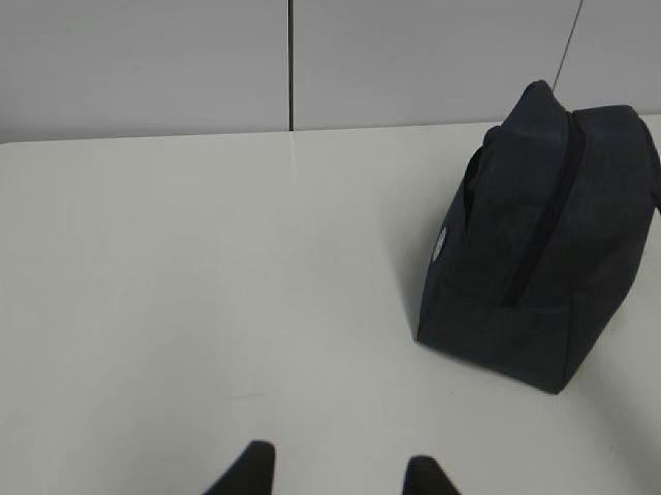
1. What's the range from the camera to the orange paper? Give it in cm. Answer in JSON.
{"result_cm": null}
